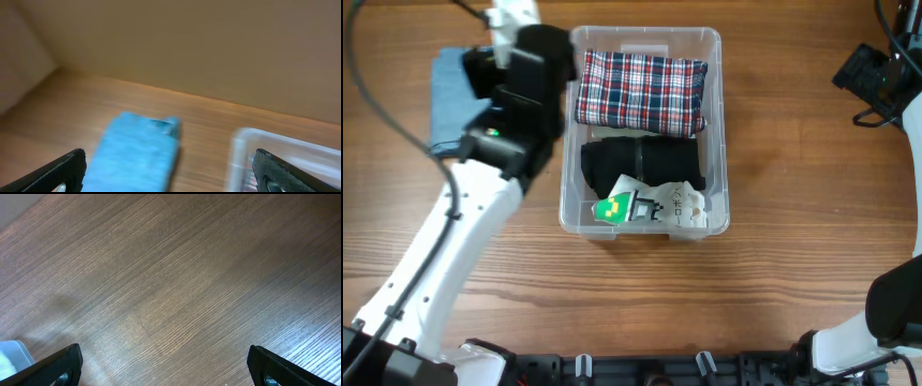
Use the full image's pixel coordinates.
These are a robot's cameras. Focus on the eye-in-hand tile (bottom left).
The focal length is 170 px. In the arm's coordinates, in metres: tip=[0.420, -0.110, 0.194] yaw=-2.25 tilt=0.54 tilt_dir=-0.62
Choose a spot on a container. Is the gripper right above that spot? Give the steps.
Container: pixel (9, 353)
Spot straight below the gripper: (173, 323)
Gap right in the image: about -0.271 m
Gap up in the image: about -0.051 m
Image right, in the arm's axes = (cos(yaw), sin(yaw)) = (cos(-2.25), sin(-2.25)) = (-0.628, -0.778)
Image up, in the arm's axes = (-sin(yaw), cos(yaw)) = (0.778, -0.628)
Move = gap right * image right + gap up * image up = -0.271 * (-0.628, -0.778) + (-0.051) * (0.778, -0.628) = (0.131, 0.243) m
Goal = tip + move = (0.420, -0.110) + (0.131, 0.243) = (0.551, 0.133) m
Distance to move = sqrt(0.131^2 + 0.243^2) = 0.276 m
Lined up (within 0.02 m)? 0.276 >= 0.02, so no
